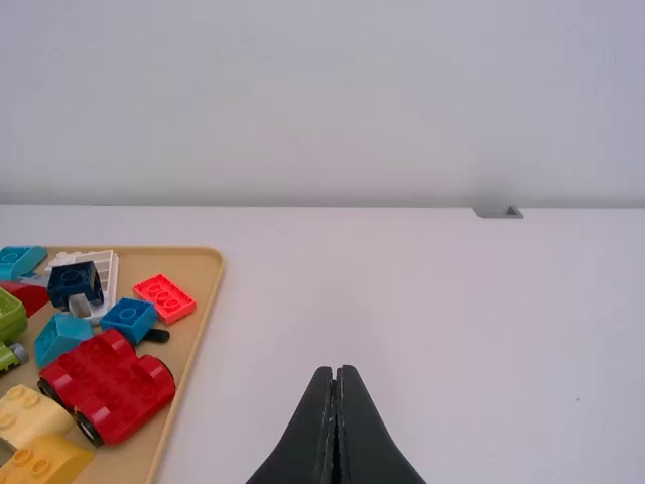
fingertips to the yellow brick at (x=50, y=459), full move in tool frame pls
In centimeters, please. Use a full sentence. My fingers reach the yellow brick at (x=50, y=459) once I move 17.1 centimetres left, 14.8 centimetres down and 8.6 centimetres forward.
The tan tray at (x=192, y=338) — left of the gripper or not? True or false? True
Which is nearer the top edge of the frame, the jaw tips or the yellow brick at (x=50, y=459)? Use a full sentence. The jaw tips are closer to the top edge than the yellow brick at (x=50, y=459).
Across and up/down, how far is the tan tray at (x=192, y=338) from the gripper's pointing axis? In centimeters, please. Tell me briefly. The gripper should go 12.3 centimetres left and 15.4 centimetres down.
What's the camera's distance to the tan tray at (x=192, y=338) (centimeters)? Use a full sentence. The distance between the lens and the tan tray at (x=192, y=338) is 34.8 centimetres.
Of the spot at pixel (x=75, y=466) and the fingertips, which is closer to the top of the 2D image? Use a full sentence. The fingertips are nearer the top of the 2D image than the spot at pixel (x=75, y=466).
